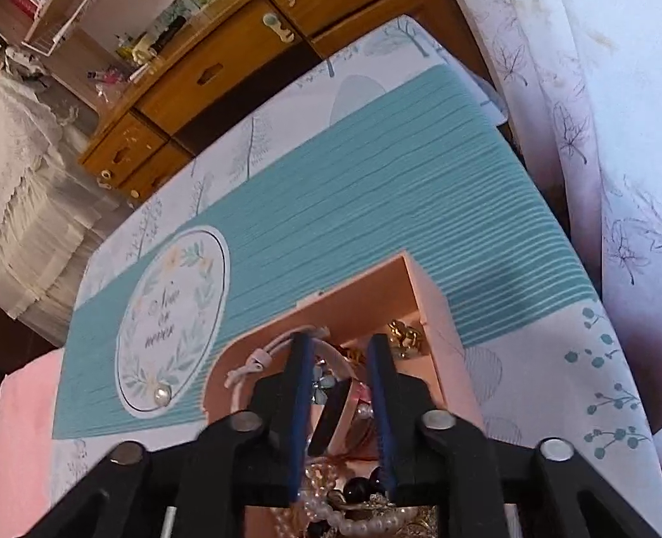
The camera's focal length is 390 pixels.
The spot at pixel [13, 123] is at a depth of 39.2 inches.
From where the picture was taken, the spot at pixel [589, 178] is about 16.8 inches away.
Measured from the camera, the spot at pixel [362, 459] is 7.0 inches away.
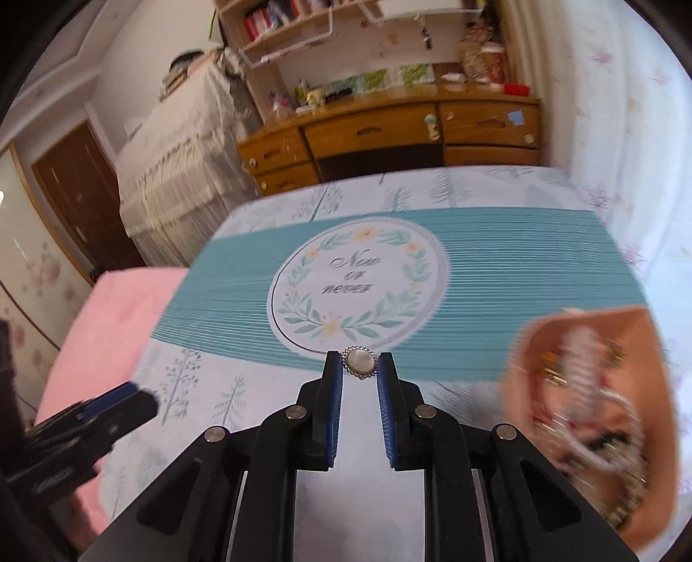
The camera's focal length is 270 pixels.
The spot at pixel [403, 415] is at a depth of 3.1 inches.
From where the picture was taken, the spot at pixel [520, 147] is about 25.8 inches away.
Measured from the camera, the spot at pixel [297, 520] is 5.4 inches away.
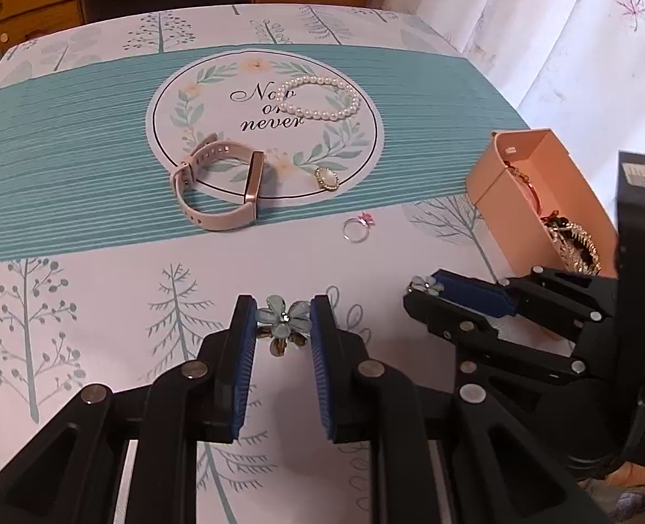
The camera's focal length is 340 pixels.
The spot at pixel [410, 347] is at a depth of 7.7 inches.
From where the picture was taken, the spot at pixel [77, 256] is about 6.7 inches away.
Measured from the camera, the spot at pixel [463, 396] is 2.9 inches away.
